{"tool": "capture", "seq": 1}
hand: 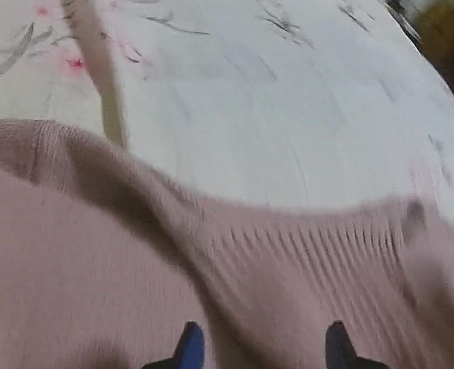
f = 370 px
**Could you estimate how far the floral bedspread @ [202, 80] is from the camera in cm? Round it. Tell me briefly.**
Close to 30 cm.

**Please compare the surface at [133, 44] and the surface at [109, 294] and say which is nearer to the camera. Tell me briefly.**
The surface at [109, 294] is closer.

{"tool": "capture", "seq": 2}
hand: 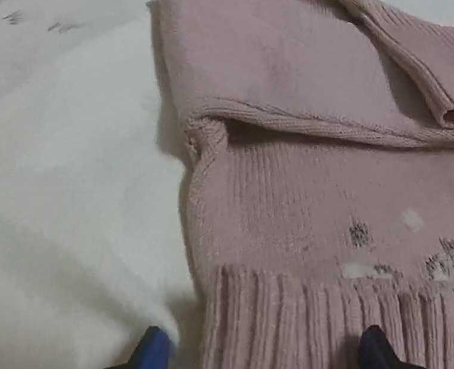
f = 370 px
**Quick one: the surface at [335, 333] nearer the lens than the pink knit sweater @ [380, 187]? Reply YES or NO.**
YES

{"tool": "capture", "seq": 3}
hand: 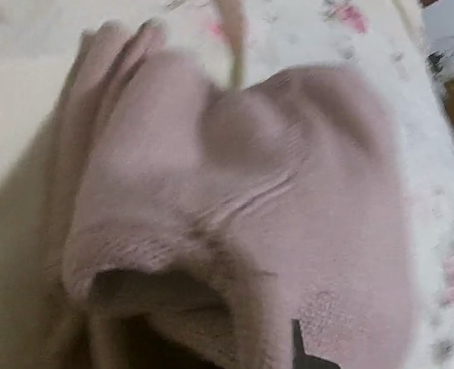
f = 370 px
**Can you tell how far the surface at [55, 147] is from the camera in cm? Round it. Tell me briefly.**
16 cm or so.

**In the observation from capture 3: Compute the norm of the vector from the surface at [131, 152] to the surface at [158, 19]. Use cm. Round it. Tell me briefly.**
approx 19 cm

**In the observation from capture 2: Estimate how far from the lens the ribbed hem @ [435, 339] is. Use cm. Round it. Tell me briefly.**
Roughly 11 cm.

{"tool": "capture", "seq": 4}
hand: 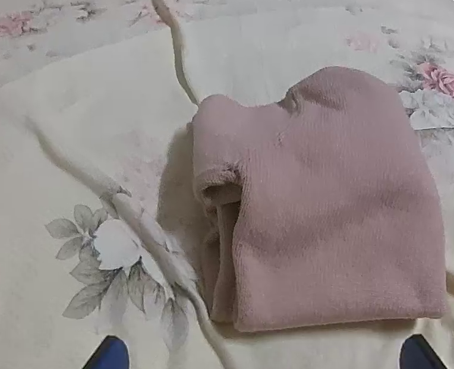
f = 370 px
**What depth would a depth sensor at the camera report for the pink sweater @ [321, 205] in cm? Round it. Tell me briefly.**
28 cm, roughly.

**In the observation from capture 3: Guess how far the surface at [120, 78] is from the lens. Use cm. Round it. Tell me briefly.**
The camera is 19 cm from the surface at [120, 78].

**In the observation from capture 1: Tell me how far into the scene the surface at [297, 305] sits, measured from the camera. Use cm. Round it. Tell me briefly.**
It's 18 cm away.

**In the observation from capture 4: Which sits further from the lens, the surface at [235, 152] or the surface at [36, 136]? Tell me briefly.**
The surface at [36, 136] is the more distant one.

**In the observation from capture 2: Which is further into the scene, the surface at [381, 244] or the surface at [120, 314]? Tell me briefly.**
I think the surface at [381, 244].

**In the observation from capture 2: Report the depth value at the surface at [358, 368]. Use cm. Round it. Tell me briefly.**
The camera is 11 cm from the surface at [358, 368].

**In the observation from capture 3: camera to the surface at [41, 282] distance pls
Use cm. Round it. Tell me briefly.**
It's 13 cm away.

